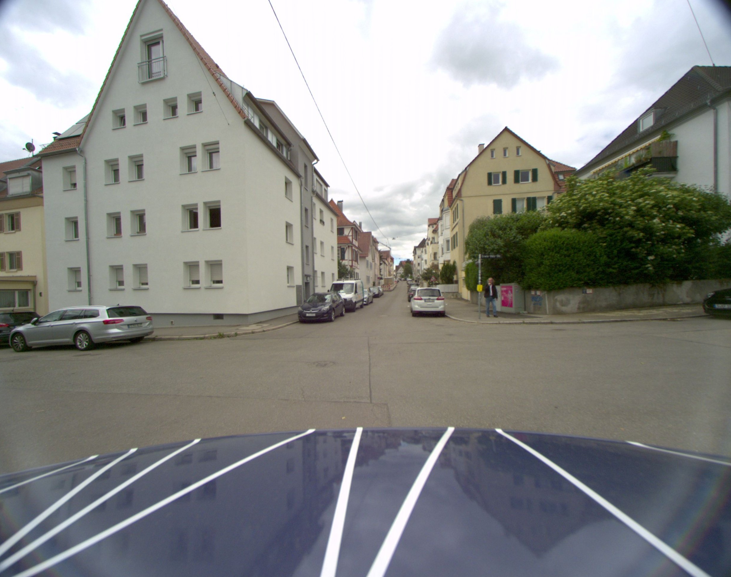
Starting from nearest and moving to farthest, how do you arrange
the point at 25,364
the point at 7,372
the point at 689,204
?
the point at 7,372 < the point at 25,364 < the point at 689,204

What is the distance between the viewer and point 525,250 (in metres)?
12.6

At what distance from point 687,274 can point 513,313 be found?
22.5 ft

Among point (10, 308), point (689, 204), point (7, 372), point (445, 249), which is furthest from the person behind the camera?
point (445, 249)

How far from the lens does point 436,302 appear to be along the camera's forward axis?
14.4m

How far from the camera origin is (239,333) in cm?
1080

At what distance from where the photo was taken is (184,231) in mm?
13288

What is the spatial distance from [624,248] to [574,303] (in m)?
2.70

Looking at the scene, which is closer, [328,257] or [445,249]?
[328,257]

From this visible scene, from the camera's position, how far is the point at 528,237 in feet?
42.2

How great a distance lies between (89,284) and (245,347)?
12.7 meters

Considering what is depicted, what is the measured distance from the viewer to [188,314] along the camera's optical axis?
13.1m

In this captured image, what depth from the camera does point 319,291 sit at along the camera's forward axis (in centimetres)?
2240

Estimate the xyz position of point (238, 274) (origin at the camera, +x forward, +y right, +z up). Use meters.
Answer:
(12.43, -5.92, 0.62)

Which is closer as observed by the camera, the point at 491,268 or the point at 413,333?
the point at 413,333

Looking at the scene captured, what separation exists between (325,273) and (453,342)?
59.2ft

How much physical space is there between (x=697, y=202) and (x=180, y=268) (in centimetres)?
2114

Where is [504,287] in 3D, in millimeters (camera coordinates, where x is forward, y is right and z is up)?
(14278, 7195, 68)

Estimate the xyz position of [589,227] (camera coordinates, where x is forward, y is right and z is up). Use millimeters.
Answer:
(11533, 9320, 2538)

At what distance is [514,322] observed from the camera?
1060 centimetres

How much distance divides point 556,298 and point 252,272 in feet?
44.4

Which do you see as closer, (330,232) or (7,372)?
(7,372)

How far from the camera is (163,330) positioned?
43.9ft
